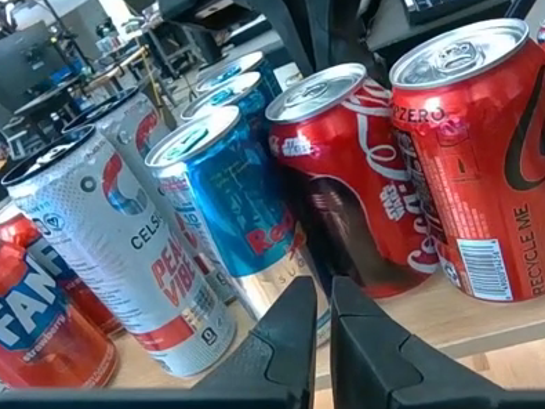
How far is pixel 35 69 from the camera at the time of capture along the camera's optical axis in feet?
12.705

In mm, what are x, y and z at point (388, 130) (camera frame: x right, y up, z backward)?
(51, 33, -199)

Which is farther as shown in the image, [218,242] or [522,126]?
[218,242]

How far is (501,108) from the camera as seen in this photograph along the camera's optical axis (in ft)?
0.532

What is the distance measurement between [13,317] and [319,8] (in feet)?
0.810

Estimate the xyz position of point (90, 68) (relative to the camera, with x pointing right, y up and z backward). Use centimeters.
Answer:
(-189.3, 141.2, -468.6)

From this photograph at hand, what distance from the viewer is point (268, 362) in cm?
6.3

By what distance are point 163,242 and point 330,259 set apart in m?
0.092

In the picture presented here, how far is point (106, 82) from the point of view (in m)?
4.630

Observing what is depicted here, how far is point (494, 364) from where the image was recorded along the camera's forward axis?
1.133 ft

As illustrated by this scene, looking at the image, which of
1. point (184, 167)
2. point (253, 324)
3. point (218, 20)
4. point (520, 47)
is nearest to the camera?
point (520, 47)

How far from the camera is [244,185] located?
202 mm

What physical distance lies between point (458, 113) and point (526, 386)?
258mm

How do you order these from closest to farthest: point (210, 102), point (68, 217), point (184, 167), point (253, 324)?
1. point (184, 167)
2. point (68, 217)
3. point (210, 102)
4. point (253, 324)

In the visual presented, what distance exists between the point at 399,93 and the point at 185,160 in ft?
0.304

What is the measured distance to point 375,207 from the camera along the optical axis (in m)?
0.212

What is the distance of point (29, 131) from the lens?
427.4cm

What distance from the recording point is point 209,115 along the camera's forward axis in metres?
0.225

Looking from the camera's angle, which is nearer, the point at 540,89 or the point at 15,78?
the point at 540,89

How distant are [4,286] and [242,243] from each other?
15.4 cm

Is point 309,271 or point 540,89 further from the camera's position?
point 309,271

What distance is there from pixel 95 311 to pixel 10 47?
4204 mm

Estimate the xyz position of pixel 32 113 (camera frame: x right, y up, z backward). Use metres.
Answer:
(-2.127, 0.800, -3.979)
